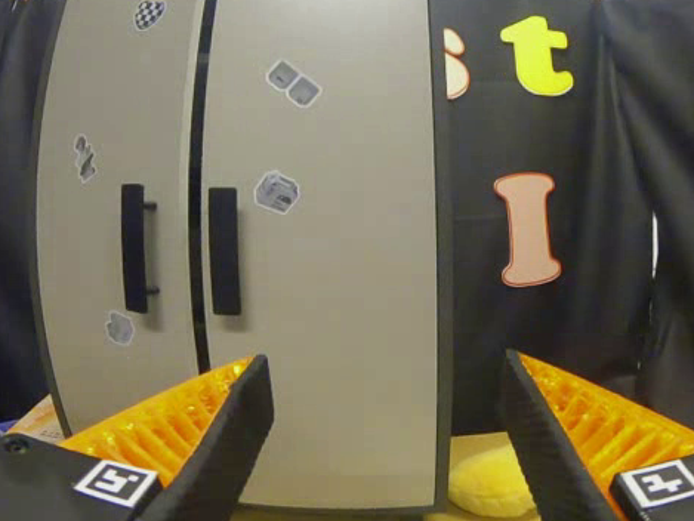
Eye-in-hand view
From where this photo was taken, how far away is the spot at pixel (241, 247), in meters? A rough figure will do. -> 0.46
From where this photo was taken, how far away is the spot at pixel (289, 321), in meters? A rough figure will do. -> 0.48
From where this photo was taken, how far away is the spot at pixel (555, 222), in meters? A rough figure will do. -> 1.12
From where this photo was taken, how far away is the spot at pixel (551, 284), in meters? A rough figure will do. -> 1.14
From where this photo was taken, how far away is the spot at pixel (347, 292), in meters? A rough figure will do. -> 0.48
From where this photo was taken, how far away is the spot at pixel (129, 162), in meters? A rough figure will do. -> 0.48
